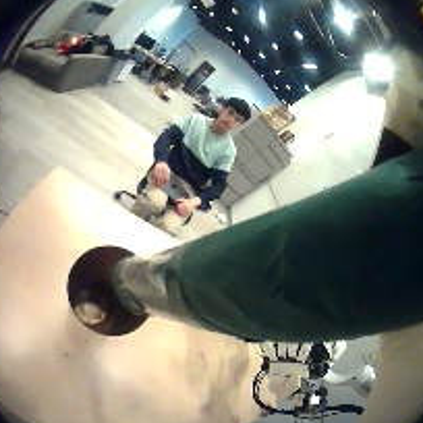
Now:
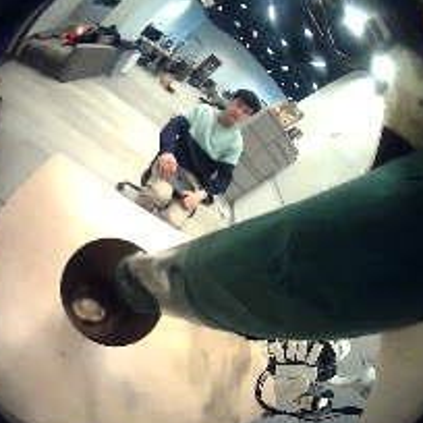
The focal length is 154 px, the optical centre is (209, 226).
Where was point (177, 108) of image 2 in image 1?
[171, 117]
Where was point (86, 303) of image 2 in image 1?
[87, 307]
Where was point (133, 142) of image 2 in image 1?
[130, 151]
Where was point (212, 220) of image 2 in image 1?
[209, 226]
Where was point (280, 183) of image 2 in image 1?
[276, 186]
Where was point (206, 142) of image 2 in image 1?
[199, 150]
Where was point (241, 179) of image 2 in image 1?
[237, 184]
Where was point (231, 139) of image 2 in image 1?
[224, 147]
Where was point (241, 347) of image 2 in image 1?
[239, 348]
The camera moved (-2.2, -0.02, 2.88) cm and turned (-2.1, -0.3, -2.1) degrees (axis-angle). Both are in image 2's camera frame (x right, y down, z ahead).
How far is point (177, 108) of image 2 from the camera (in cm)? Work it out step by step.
In image 1: (171, 117)
Lens distortion: too large to triangulate
Depth by eye ≈ 315.4 cm
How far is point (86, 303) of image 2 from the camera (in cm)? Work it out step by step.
In image 1: (87, 307)
Lens distortion: too large to triangulate
Depth by eye ≈ 17.0 cm
